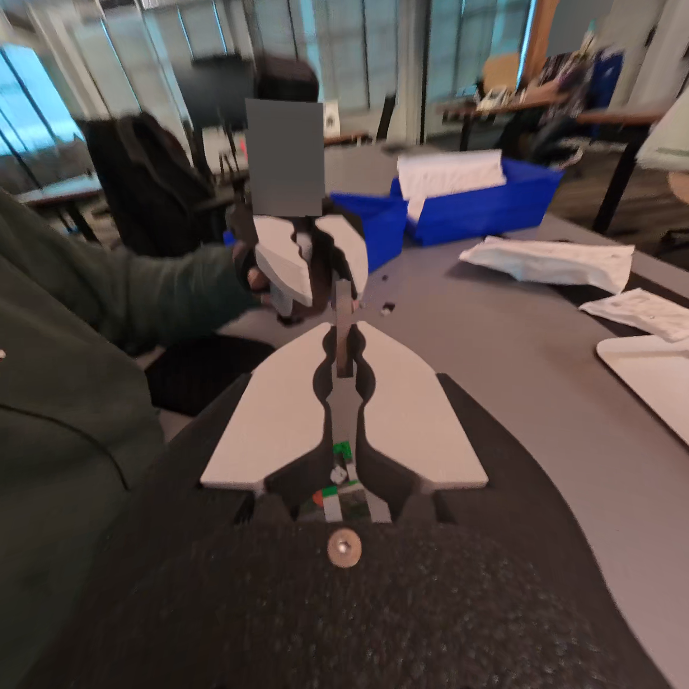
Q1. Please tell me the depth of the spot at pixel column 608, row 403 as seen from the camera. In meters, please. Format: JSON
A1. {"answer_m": 0.282}

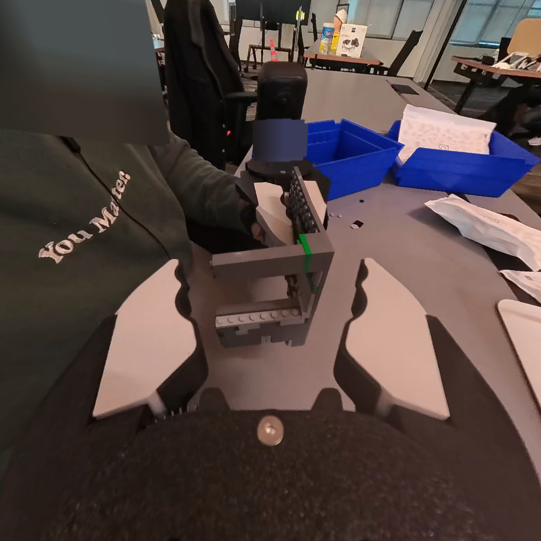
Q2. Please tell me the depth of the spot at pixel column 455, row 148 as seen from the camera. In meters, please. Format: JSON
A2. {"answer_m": 0.638}

